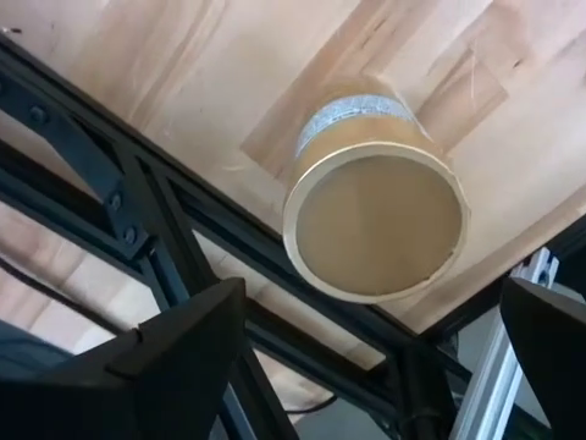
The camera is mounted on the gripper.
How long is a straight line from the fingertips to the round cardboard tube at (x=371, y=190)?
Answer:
roughly 30 millimetres
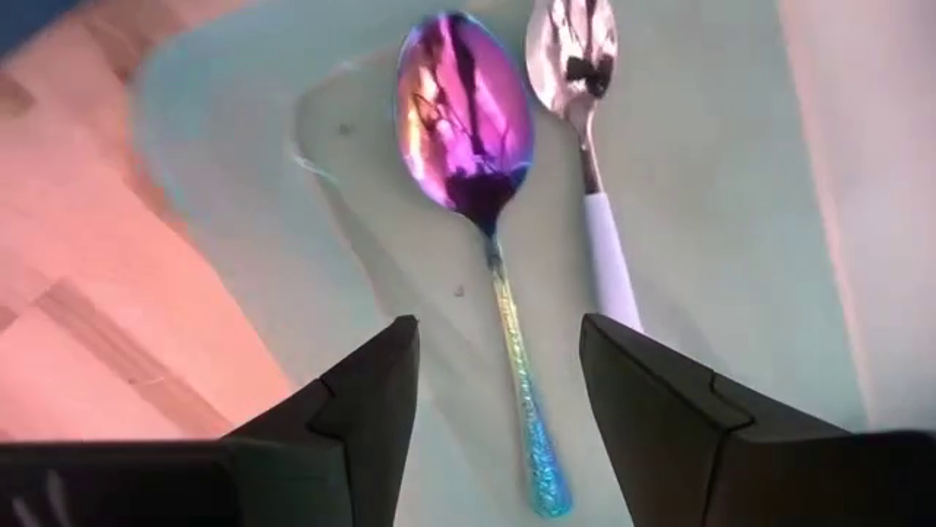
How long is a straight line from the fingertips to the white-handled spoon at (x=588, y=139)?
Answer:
roughly 86 millimetres
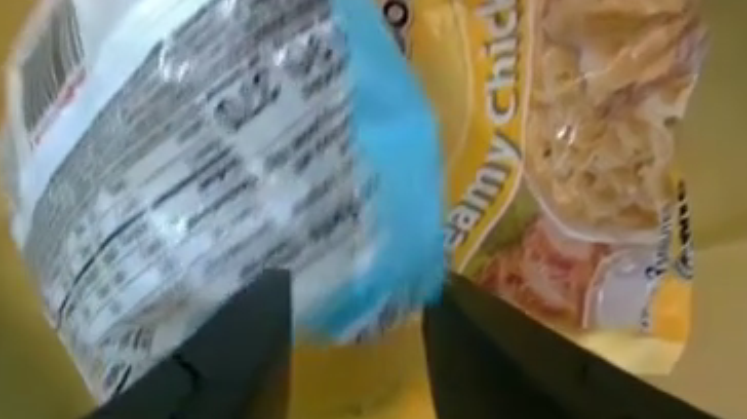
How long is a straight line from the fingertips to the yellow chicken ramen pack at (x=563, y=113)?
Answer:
roughly 67 millimetres
